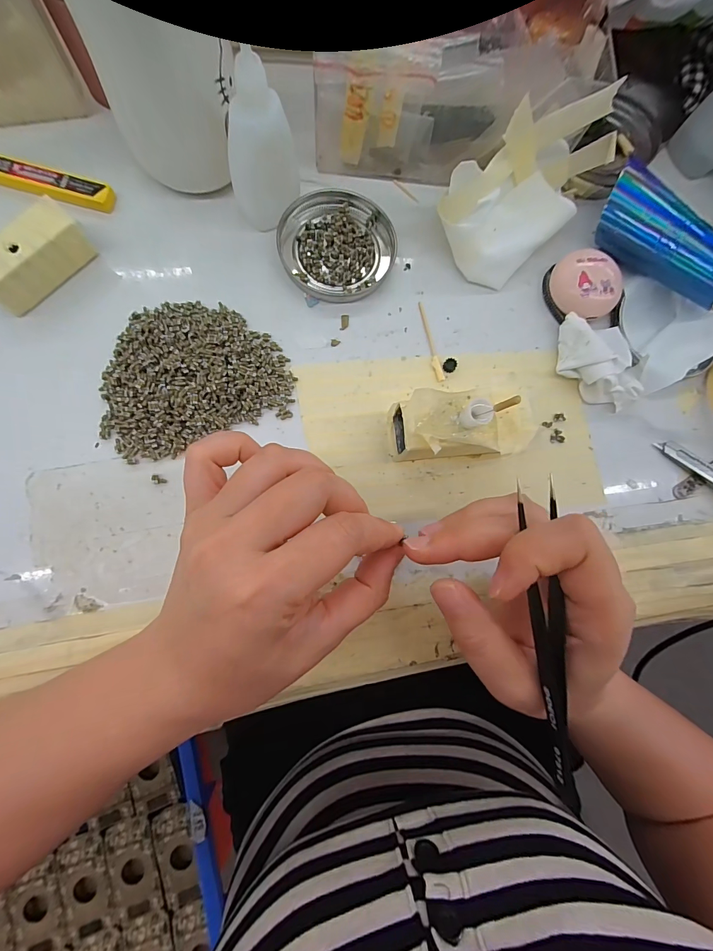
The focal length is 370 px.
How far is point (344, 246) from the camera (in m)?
0.249
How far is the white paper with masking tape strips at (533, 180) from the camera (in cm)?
24.0
